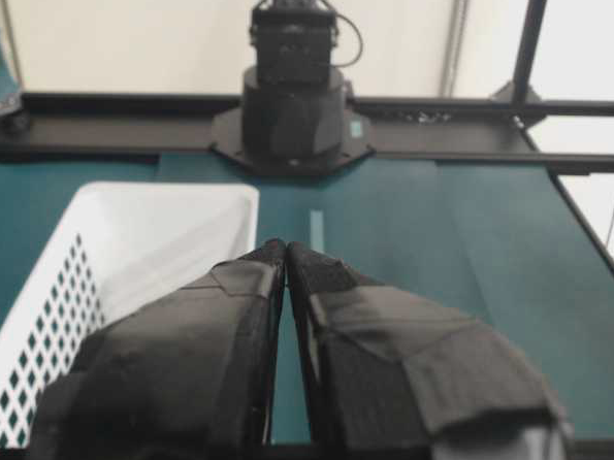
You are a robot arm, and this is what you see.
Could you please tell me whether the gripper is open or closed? Closed, or very nearly so
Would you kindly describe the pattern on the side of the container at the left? Rows of diamond-shaped holes
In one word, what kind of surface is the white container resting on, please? Table
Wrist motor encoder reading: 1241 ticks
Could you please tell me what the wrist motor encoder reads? 1241 ticks
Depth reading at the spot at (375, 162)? 818 mm
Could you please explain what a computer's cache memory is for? It keeps frequently used data close at hand so that the processor can reach it more quickly.
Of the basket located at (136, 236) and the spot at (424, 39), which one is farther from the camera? the spot at (424, 39)
